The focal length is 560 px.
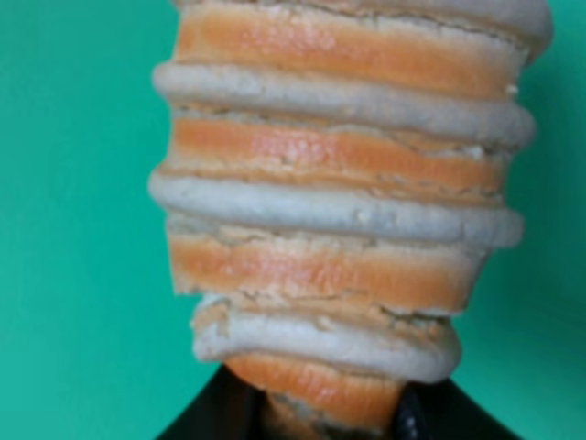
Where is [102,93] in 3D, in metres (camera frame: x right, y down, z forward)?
(-0.106, -0.069, 0.315)

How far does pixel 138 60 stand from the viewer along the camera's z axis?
12.33 inches

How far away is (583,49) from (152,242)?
253 mm

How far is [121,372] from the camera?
1.030 feet

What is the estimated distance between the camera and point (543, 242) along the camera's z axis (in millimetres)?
295

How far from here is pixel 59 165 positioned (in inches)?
12.48

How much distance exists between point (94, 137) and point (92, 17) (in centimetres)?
6.7

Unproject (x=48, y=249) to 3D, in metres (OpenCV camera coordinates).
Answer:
(-0.138, 0.019, 0.318)

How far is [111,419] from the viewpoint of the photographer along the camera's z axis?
0.314m

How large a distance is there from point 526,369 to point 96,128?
0.267 m

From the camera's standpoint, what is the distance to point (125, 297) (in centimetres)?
31.4

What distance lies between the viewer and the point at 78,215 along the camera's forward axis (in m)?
0.316

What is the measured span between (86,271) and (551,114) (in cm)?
26.7

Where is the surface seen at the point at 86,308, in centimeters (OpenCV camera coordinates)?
(-11.6, 5.2, 31.6)

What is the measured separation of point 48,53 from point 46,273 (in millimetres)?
124

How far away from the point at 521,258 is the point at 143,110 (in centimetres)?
22.0

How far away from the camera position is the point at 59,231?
1.041 feet

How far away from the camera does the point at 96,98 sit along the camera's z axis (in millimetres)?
315
